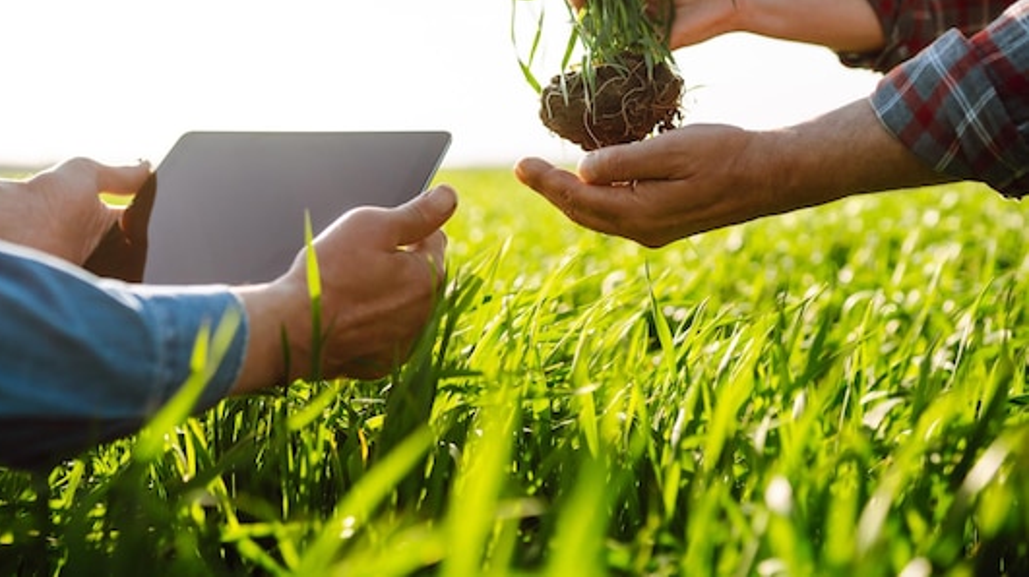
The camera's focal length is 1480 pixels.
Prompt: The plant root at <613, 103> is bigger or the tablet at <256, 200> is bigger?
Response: tablet

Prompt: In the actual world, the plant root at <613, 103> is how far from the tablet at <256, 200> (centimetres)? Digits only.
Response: 23.7

